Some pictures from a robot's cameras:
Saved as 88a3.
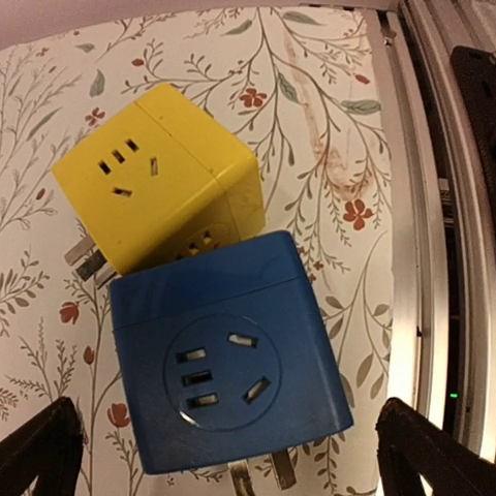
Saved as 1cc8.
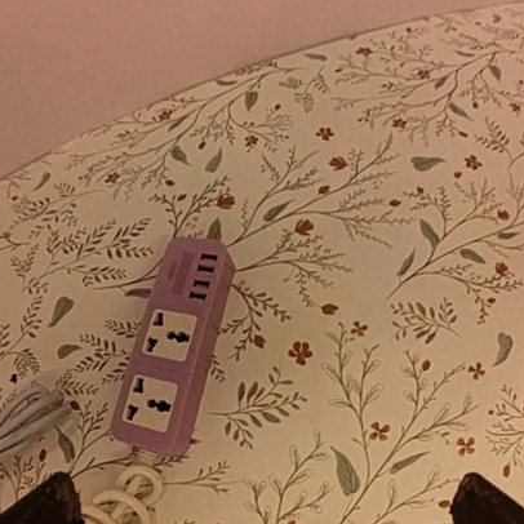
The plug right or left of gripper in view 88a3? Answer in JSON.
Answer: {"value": "left"}
